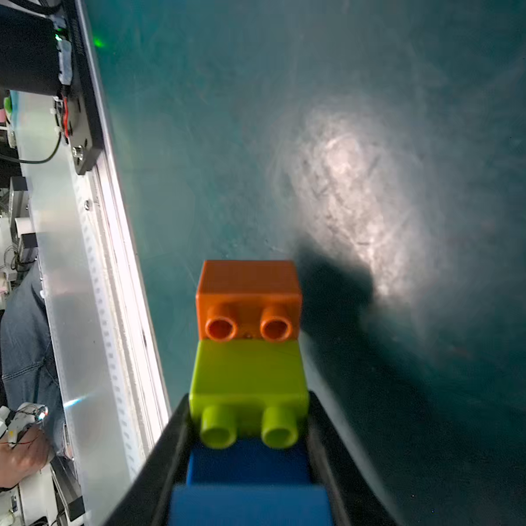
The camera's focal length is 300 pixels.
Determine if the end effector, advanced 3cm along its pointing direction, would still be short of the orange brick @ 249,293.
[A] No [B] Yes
[A]
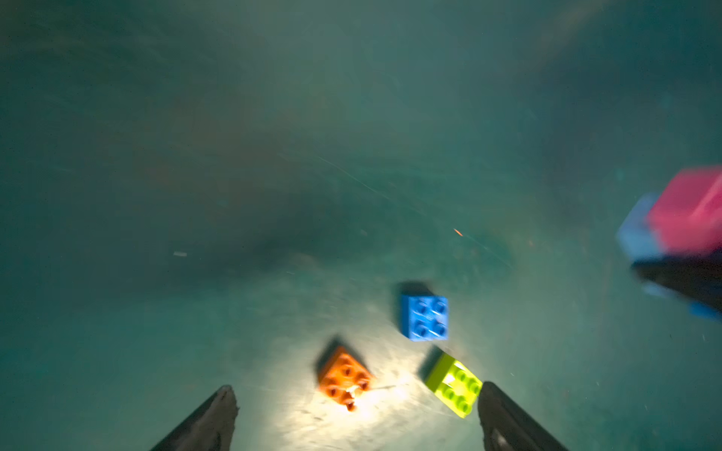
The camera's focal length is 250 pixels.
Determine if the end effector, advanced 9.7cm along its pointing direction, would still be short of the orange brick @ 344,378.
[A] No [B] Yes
[A]
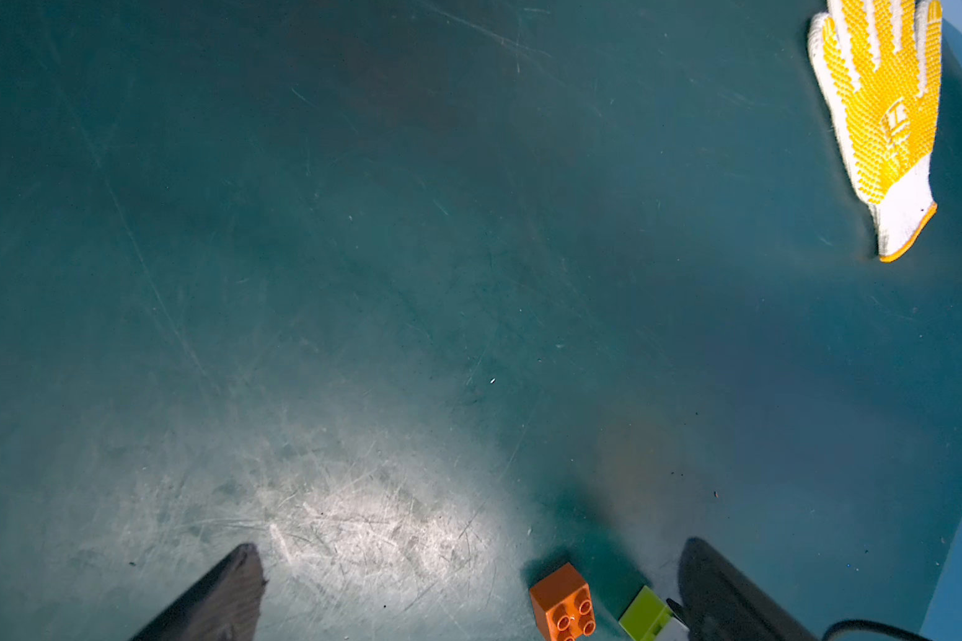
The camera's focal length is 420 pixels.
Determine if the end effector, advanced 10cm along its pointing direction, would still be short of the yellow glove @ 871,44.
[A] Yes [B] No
[A]
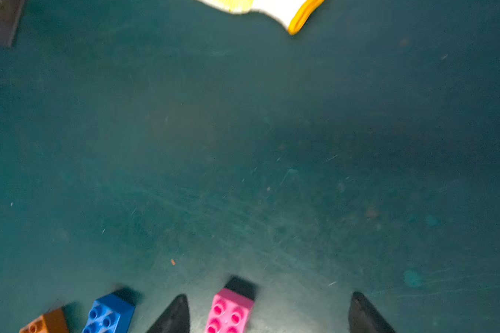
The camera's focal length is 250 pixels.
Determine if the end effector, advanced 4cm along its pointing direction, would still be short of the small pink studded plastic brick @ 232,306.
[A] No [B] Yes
[B]
